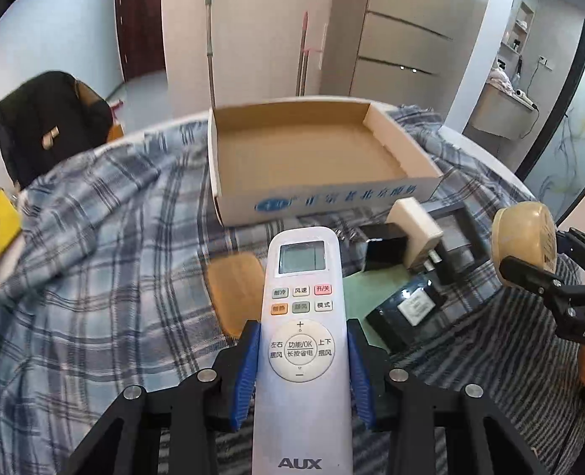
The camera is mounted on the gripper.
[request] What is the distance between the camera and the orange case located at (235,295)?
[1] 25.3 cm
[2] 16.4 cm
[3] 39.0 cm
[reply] 2
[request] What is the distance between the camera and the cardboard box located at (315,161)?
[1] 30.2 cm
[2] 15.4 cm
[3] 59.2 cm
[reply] 1
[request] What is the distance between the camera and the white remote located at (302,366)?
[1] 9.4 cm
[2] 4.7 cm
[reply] 1
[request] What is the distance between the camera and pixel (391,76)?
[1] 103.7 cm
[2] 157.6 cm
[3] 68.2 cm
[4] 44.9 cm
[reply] 1
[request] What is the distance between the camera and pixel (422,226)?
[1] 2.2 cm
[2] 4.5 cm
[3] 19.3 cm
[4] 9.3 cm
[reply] 3
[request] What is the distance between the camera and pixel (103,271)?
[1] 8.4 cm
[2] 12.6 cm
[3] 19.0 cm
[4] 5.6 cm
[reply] 3
